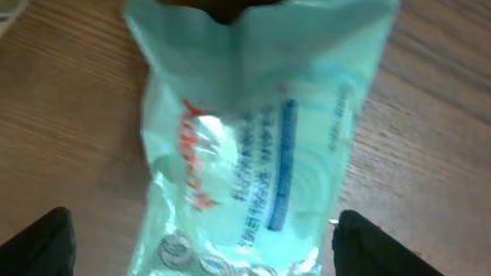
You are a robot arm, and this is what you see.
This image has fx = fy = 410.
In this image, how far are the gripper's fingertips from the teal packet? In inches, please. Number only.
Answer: 1.6
